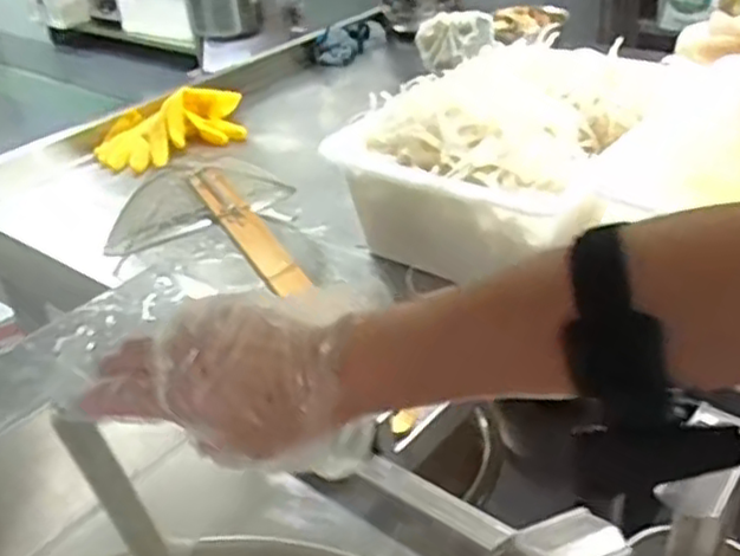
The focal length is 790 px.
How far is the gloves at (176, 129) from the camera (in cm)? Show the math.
Endpoints: (93, 152), (239, 105)
Actual size ≈ 25.8 cm
Apparent size = √((239 − 93)² + (152 − 105)²) = 153 px
Depth = focal length × actual size / apparent size = 790 × 25.8 / 153 = 133.2 cm
